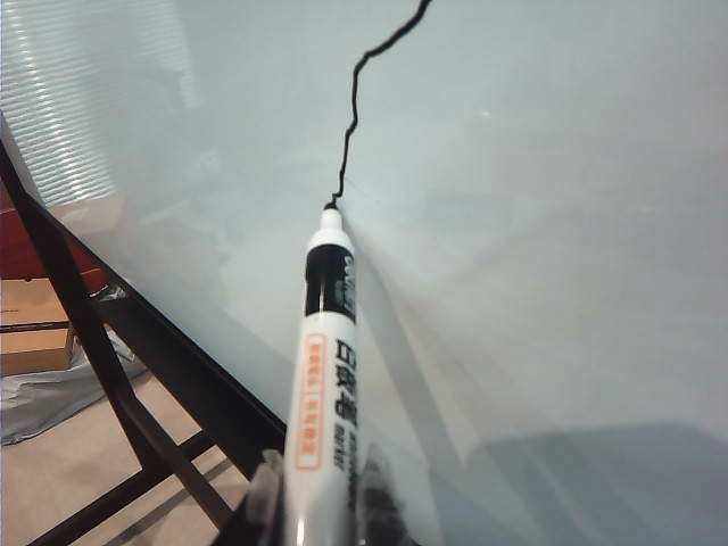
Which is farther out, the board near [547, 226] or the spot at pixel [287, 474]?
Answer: board near [547, 226]
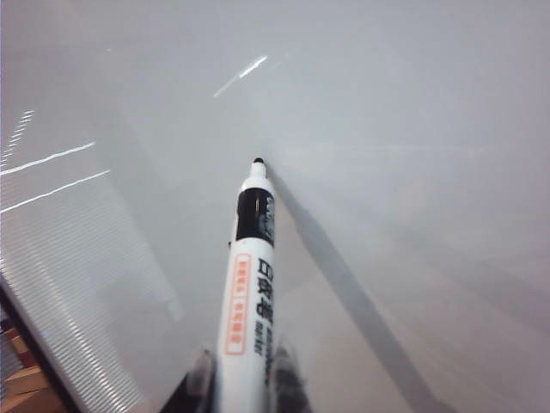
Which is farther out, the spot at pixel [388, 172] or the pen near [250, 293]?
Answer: spot at pixel [388, 172]
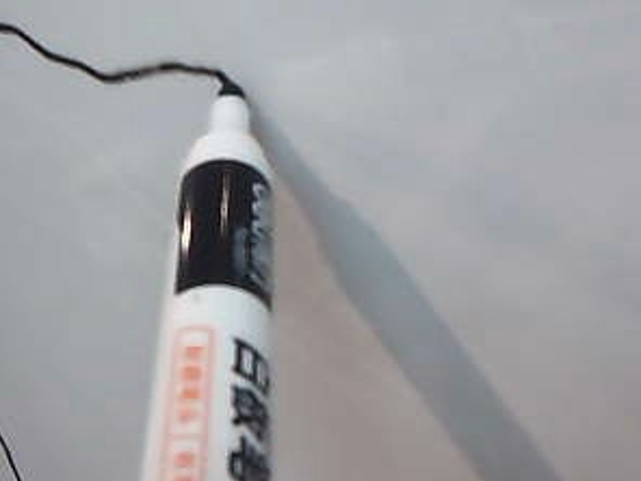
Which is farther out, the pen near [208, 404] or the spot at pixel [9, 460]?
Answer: spot at pixel [9, 460]
